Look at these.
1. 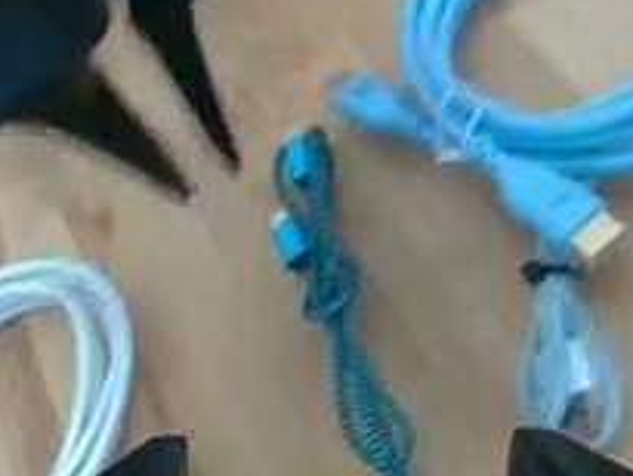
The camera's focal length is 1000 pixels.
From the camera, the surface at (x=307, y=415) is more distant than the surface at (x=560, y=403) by 5.8 centimetres.
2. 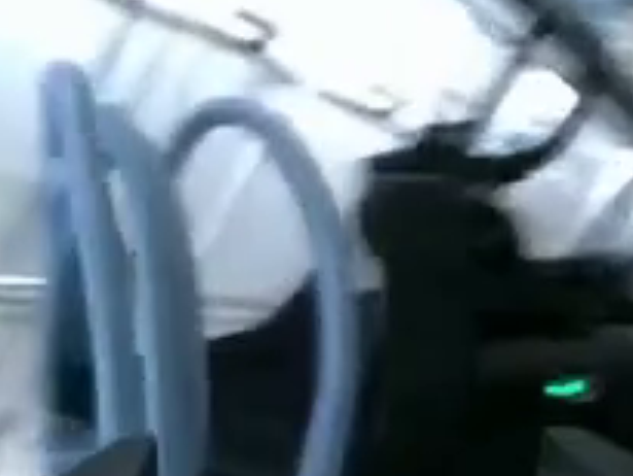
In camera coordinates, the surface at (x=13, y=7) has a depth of 226.1 centimetres.
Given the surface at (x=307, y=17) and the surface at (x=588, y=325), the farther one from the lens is the surface at (x=307, y=17).
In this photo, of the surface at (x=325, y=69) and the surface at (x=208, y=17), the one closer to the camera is the surface at (x=208, y=17).
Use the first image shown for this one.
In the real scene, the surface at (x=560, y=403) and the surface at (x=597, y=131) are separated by 8.3 centimetres, point to point.
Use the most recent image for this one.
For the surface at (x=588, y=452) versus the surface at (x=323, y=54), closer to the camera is the surface at (x=588, y=452).
